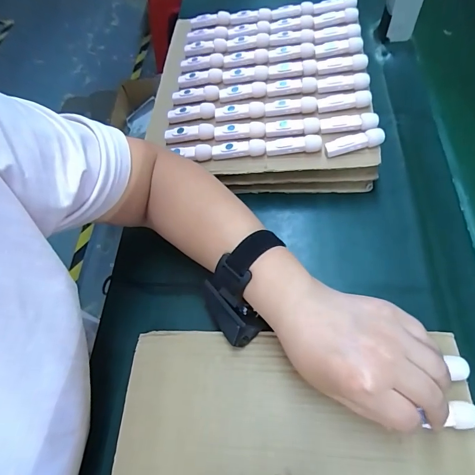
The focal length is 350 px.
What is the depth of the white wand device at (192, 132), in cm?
45.5
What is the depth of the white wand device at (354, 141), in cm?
40.9
